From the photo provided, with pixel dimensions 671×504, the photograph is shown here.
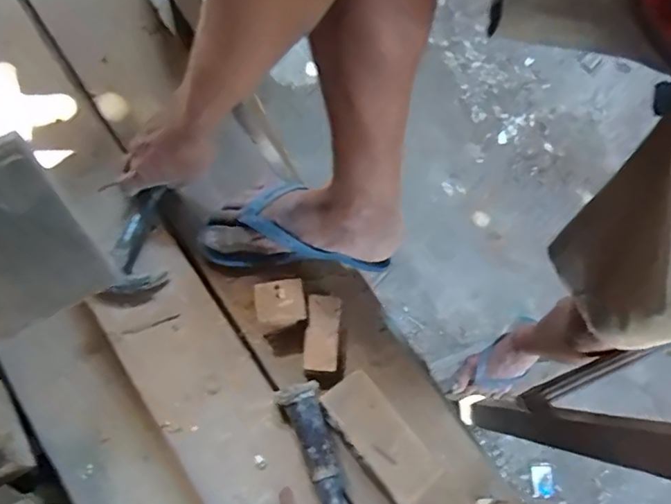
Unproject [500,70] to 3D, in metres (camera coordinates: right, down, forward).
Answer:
(0.743, -0.806, 2.530)

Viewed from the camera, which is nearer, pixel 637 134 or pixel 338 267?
pixel 338 267

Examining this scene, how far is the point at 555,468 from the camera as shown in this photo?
71.68 inches

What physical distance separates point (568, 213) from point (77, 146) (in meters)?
2.020

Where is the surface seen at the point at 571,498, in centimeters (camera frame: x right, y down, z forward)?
(81.2, 84.9, 179.7)

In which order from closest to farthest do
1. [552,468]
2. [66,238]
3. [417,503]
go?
[66,238]
[417,503]
[552,468]

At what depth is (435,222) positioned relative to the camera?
2275mm

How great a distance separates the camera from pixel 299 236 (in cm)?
63.2

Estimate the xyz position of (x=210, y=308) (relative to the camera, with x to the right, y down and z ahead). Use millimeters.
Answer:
(-145, 67, 621)

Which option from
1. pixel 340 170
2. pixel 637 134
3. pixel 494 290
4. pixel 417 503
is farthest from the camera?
pixel 637 134

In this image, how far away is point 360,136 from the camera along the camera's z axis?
550mm

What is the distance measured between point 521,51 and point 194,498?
8.039 ft

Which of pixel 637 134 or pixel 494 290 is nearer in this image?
pixel 494 290

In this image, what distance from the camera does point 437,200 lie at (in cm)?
231.3

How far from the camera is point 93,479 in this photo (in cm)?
61.5

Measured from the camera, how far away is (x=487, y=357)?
1118mm

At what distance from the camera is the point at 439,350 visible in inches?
78.72

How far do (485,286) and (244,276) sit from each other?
5.381 feet

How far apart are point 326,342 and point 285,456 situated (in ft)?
0.427

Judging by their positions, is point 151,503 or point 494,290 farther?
point 494,290

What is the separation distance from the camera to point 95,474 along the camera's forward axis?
61.7cm

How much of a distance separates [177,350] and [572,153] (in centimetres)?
214.5

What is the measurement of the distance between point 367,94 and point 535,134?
2090mm
